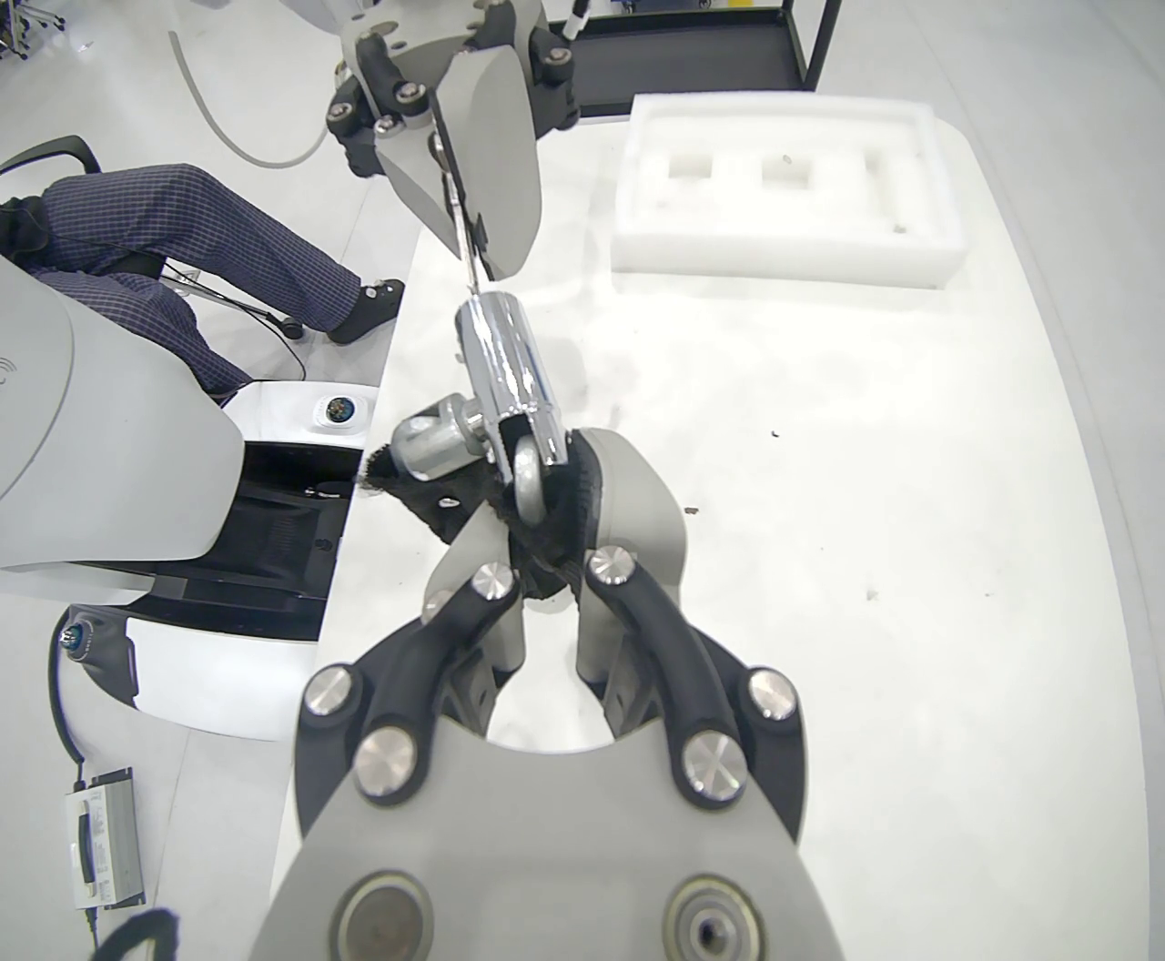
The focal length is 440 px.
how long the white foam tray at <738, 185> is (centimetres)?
30.1
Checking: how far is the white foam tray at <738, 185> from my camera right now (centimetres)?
39.3
